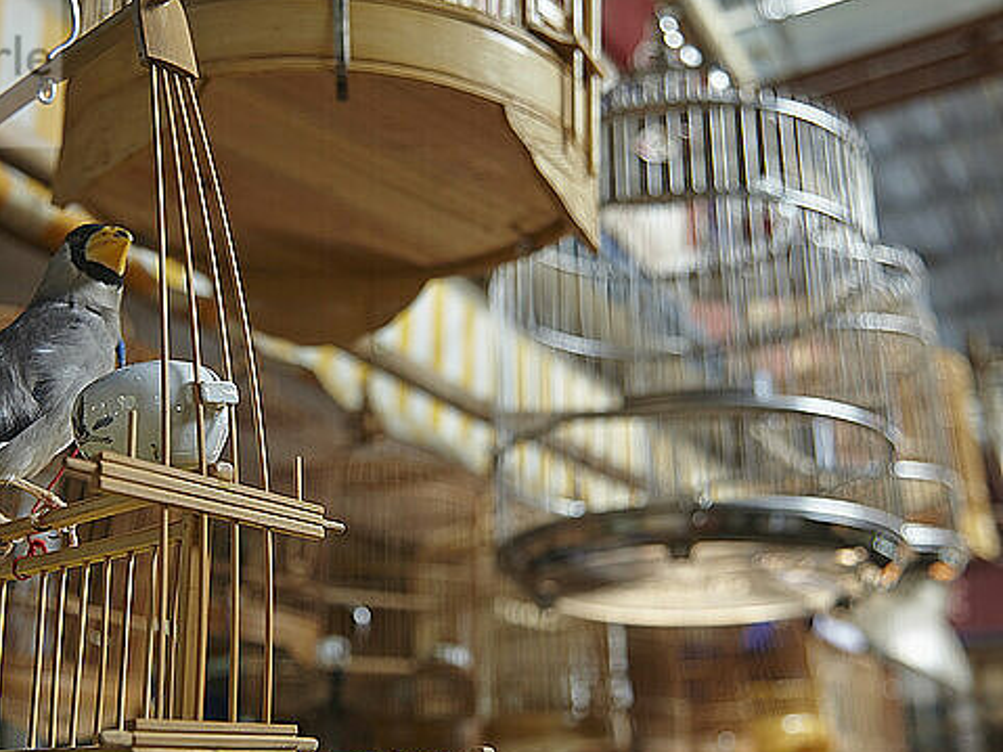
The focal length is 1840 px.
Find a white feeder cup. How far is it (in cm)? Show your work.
Pixel: (147, 401)
Edge pixels: (74, 415), (237, 403)
Span in the image = sqrt((237 - 74)^2 + (415 - 403)^2) = 163 px
Actual span: about 6.1 cm
Depth = focal length * actual span / span in the image = 1840 * 6.1 / 163 = 68.9 cm
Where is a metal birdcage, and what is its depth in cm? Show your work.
Pixel: (704, 371)
Edge pixels: (675, 623), (738, 91)
Span in the image = sqrt((738 - 675)^2 + (623 - 91)^2) = 536 px
Actual span: about 44.2 cm
Depth = focal length * actual span / span in the image = 1840 * 44.2 / 536 = 151.7 cm
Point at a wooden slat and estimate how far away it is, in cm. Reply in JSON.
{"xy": [7, 533], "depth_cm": 69.4}
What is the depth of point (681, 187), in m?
1.296
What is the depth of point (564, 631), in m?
1.941
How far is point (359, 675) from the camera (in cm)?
158.0
